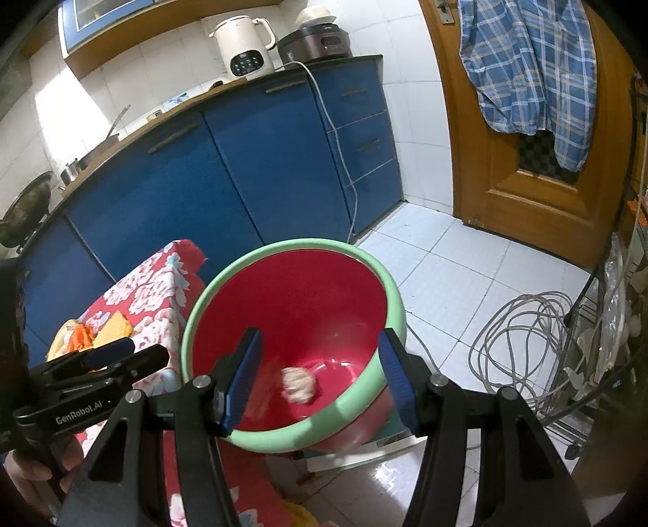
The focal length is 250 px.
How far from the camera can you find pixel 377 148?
3.233 feet

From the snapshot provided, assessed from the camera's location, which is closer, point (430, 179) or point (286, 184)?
point (286, 184)

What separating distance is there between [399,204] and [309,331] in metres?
1.059

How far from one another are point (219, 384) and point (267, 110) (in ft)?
2.545

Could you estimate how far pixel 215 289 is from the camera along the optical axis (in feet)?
0.986

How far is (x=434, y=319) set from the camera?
0.739 m

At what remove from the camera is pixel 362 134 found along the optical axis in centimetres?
90.3

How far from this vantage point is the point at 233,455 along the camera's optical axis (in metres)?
0.186

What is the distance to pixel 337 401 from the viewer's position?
14.6 centimetres

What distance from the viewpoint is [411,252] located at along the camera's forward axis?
3.237ft

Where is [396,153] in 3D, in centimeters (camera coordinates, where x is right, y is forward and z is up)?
(36.1, 107.9, 55.7)

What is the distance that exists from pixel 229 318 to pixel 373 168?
0.928 m

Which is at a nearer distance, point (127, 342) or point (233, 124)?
point (127, 342)

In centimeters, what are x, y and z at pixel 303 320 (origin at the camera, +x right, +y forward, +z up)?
(-3.0, 38.6, -8.2)

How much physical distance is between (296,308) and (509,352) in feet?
2.144

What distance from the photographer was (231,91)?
0.534m

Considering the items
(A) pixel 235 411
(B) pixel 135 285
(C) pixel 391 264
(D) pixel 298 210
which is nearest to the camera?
(A) pixel 235 411

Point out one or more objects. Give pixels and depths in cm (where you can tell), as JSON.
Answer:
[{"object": "rice cooker", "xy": [316, 42]}, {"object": "dark counter", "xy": [324, 61]}, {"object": "checked shirt", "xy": [526, 68]}, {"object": "wooden door", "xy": [506, 194], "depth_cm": 73.3}, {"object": "electric kettle", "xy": [242, 44]}]
